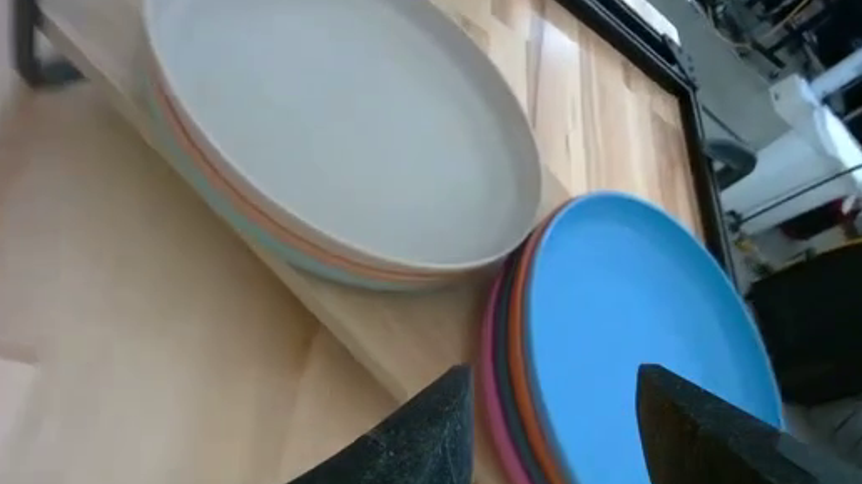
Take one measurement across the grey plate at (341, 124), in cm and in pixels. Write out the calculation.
Physical size ~ 18.2 cm
Opposite edges: (146, 139), (533, 139)
Size in the image = 533 - 146 = 387 px
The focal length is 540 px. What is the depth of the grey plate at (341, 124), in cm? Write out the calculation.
Depth = focal length * physical size / size in the image = 540 * 18.2 / 387 = 25.4 cm
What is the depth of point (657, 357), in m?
0.315
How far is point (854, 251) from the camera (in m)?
1.988
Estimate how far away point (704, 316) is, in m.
0.344
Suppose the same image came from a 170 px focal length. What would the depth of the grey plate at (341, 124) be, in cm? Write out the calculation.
Depth = focal length * physical size / size in the image = 170 * 18.2 / 387 = 8.0 cm
